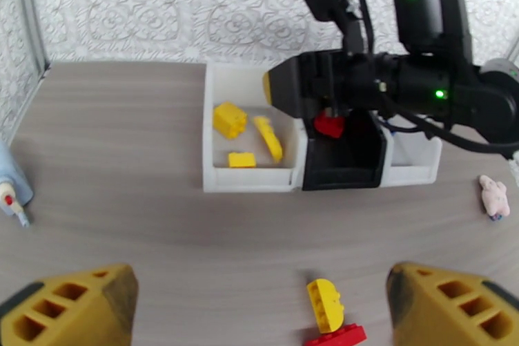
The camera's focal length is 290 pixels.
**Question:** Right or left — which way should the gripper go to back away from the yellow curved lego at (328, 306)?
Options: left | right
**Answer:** left

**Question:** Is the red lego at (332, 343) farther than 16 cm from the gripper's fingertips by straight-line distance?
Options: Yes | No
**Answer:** Yes

